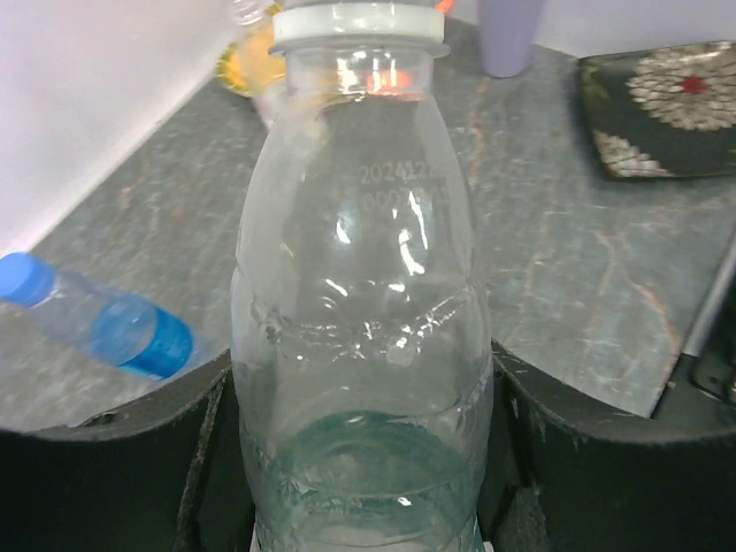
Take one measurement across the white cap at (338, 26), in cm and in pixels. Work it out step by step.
Actual size ≈ 2.8 cm
Edges: (274, 26), (443, 27)
Size in the image = sqrt((443 - 274)^2 + (27 - 26)^2) = 169 px
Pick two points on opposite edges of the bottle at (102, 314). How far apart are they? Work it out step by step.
Actual size ≈ 5.4 cm
Edges: (87, 354), (112, 288)
Size in the image = sqrt((112 - 87)^2 + (354 - 288)^2) = 71 px
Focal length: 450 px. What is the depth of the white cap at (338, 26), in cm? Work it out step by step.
Distance from the camera = focal length * actual size / size in the image = 450 * 2.8 / 169 = 7.5 cm
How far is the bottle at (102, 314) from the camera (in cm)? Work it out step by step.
Distance from the camera = focal length * actual size / size in the image = 450 * 5.4 / 71 = 34.2 cm
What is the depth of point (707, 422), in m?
0.39
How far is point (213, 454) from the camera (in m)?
0.09
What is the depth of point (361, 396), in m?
0.08
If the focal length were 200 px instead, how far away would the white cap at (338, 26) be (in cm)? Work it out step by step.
Distance from the camera = focal length * actual size / size in the image = 200 * 2.8 / 169 = 3.3 cm
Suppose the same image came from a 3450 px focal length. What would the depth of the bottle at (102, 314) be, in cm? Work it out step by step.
Distance from the camera = focal length * actual size / size in the image = 3450 * 5.4 / 71 = 262.4 cm
